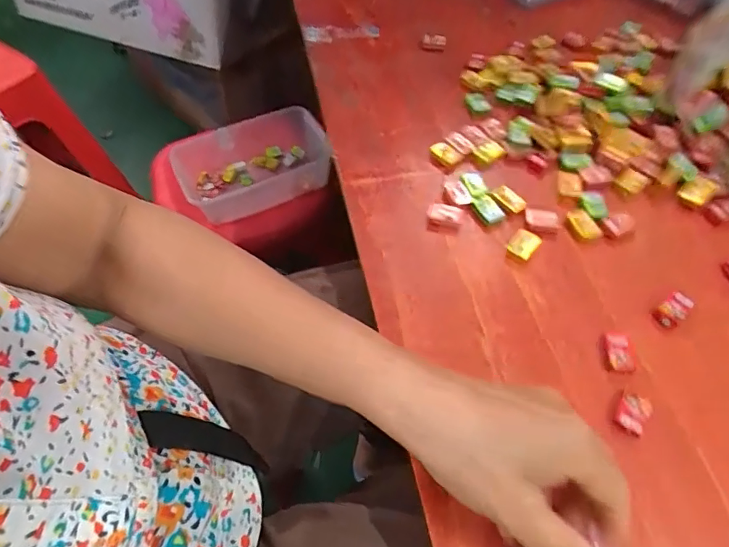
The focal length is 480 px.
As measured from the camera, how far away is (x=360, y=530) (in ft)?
1.05

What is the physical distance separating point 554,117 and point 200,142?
0.58 meters

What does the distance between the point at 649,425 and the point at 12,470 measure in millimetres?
328

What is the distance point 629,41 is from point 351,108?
298mm

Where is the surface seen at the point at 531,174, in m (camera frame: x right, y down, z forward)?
(0.143, -0.085, 0.409)

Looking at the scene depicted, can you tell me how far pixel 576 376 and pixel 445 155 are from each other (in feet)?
0.70

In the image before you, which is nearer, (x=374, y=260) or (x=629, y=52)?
(x=374, y=260)

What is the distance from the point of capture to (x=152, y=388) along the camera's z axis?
346 mm

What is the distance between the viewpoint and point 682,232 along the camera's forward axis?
1.236ft

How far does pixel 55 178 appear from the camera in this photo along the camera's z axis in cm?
24.8

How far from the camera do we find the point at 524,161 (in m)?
0.42

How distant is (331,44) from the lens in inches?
20.70

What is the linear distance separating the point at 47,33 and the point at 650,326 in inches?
77.07

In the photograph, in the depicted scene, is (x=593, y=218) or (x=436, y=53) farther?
(x=436, y=53)

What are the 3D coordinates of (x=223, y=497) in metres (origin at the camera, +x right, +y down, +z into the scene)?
(-0.098, 0.155, 0.334)

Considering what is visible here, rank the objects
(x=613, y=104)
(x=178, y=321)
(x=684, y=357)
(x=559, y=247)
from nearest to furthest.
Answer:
(x=178, y=321) → (x=684, y=357) → (x=559, y=247) → (x=613, y=104)

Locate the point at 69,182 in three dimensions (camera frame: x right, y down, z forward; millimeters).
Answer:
(-154, -48, 252)

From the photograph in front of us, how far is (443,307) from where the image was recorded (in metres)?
0.36

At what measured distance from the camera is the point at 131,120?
166.5 cm

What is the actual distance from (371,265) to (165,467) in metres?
0.20

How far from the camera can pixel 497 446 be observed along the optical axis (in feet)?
0.70

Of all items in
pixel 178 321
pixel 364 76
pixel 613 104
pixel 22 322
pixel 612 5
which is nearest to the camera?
pixel 22 322

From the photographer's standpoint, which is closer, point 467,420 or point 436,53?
point 467,420
